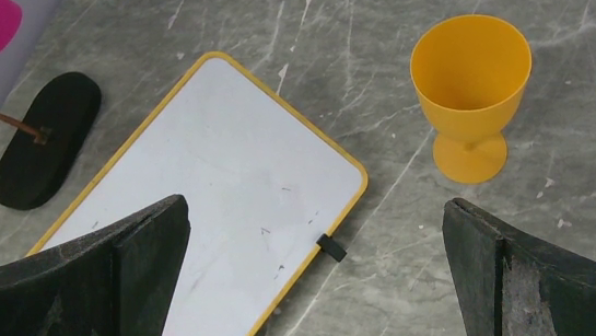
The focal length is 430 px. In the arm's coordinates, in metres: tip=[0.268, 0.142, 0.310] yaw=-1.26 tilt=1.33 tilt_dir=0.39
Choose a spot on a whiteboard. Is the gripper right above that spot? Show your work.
Whiteboard: at (266, 184)
Going straight down, the gripper lands at: (422, 297)
Error right in the image ≈ -0.137 m
Error up in the image ≈ 0.102 m
Image right, in the arm's axes = (cos(yaw), sin(yaw)) = (cos(-1.26), sin(-1.26)) = (0.306, -0.952)
Image up, in the arm's axes = (-sin(yaw), cos(yaw)) = (0.952, 0.306)
Move = error right × image right + error up × image up = -0.137 × (0.306, -0.952) + 0.102 × (0.952, 0.306) = (0.055, 0.162) m
Goal = tip + move = (0.268, 0.142) + (0.055, 0.162) = (0.323, 0.304) m
Length of the move = √(0.055² + 0.162²) = 0.171 m
Lined up (within 0.02 m)? 0.171 ≥ 0.02, so no
